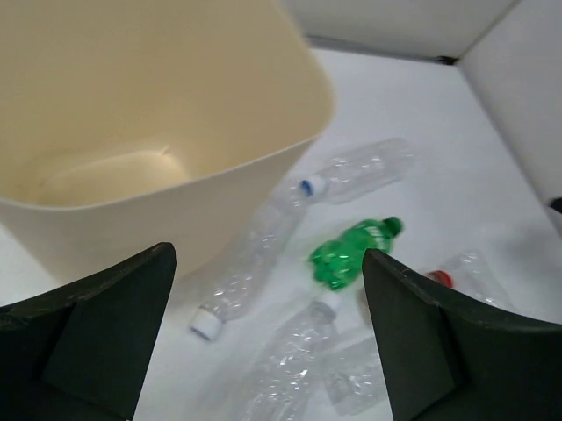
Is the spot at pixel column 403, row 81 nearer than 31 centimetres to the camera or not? No
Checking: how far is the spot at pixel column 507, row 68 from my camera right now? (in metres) 0.81 metres
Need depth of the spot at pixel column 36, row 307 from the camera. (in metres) 0.08 metres
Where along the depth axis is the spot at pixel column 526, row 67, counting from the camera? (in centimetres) 78 centimetres
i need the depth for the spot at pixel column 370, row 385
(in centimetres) 42 centimetres
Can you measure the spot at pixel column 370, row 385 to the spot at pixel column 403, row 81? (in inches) 24 inches
